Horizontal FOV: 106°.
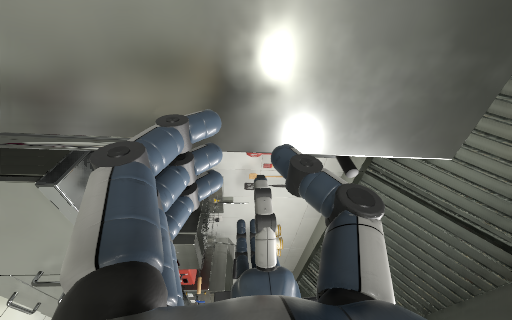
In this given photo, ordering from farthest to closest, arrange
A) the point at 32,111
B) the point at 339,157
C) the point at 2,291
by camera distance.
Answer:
the point at 2,291, the point at 339,157, the point at 32,111

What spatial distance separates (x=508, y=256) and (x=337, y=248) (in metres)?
1.54

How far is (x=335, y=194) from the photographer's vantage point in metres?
0.09

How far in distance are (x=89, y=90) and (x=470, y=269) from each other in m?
1.75

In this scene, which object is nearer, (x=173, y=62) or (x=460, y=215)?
(x=173, y=62)

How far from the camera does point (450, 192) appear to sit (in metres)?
1.01

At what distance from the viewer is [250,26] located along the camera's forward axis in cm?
19.2

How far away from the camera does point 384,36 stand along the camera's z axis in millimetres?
203

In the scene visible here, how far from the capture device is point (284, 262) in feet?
8.10

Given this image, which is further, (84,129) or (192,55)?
(84,129)

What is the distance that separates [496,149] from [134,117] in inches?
51.95

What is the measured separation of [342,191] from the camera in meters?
0.09

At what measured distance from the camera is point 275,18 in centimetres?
19.0

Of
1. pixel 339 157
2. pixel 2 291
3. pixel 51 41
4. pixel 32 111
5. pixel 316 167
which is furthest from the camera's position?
pixel 2 291

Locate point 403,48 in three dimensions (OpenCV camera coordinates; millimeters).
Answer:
(160, -121, 210)

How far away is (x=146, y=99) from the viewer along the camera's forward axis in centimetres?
22.4

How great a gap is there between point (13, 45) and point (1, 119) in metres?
0.10

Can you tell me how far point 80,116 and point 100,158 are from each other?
0.758ft

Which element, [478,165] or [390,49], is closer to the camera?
[390,49]

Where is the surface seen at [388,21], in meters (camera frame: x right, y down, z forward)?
(0.134, -0.140, 0.196)

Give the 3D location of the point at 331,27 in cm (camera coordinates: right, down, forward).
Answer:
(7.6, -13.4, 19.6)

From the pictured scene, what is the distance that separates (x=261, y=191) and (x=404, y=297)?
1.96 m

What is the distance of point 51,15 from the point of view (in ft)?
0.59
